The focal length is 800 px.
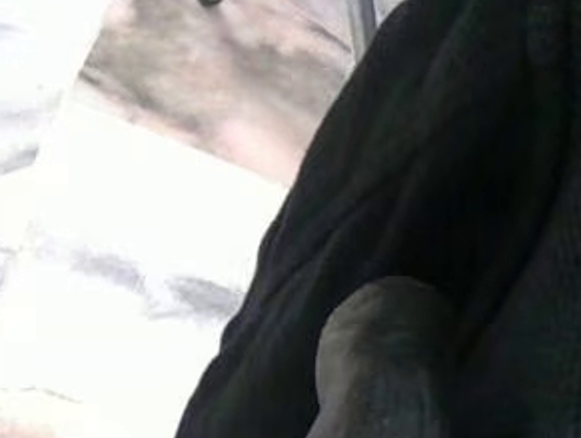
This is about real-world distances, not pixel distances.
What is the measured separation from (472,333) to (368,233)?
1.32 inches

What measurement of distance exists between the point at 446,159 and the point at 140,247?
0.767 m

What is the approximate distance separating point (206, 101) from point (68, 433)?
0.440 m

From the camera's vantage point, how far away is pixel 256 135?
971 mm

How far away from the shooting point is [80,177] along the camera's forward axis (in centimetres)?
88.6

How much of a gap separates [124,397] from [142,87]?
1.310ft

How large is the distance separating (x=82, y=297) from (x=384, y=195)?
0.717m

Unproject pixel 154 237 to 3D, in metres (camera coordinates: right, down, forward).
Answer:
(-0.137, 0.021, 0.854)

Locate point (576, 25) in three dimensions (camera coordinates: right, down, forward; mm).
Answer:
(25, -17, 68)

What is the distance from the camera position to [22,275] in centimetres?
79.9

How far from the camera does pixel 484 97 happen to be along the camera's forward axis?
8.5 centimetres

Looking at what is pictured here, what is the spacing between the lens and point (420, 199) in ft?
0.336

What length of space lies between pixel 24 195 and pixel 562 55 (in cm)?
84.0

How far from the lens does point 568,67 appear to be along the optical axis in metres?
0.070

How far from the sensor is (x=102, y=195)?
2.875ft

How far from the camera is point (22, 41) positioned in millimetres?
997

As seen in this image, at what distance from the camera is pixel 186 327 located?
793mm

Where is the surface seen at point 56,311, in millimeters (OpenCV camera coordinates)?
(-214, 88, 780)
